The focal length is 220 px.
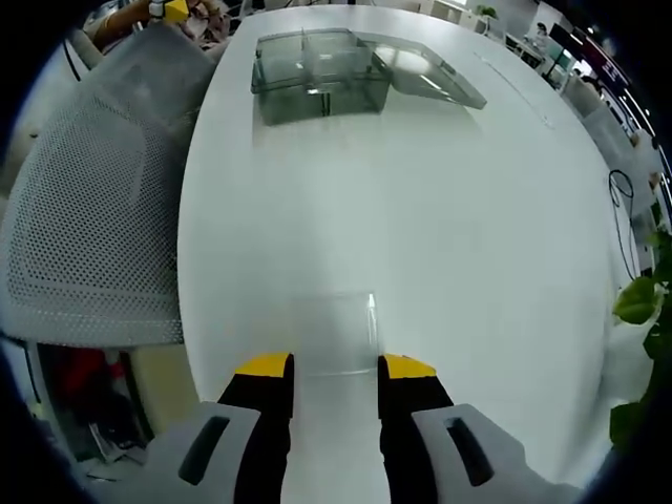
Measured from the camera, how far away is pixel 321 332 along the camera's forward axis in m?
0.123

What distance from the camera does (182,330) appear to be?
4.75 inches

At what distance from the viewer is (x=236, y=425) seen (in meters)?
0.048

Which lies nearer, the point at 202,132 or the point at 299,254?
the point at 299,254

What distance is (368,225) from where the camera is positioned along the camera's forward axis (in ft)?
0.465

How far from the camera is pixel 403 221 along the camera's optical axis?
0.144 meters

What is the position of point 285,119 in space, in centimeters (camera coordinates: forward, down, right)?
(16.2, -11.9, -4.5)

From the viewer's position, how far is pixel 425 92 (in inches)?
5.72

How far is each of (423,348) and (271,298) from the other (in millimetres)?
98

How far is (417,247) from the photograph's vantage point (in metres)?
0.139

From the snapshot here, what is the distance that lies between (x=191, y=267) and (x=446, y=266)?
6.88 inches

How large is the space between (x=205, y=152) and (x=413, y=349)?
0.227 meters

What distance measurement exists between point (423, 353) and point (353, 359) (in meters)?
0.044

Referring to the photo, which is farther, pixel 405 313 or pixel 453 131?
pixel 453 131

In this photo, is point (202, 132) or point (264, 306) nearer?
point (264, 306)

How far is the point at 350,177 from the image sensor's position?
15.2 centimetres

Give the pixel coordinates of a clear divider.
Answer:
(334, 329)

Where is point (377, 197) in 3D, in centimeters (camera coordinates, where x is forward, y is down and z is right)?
(14.8, -4.1, 2.8)
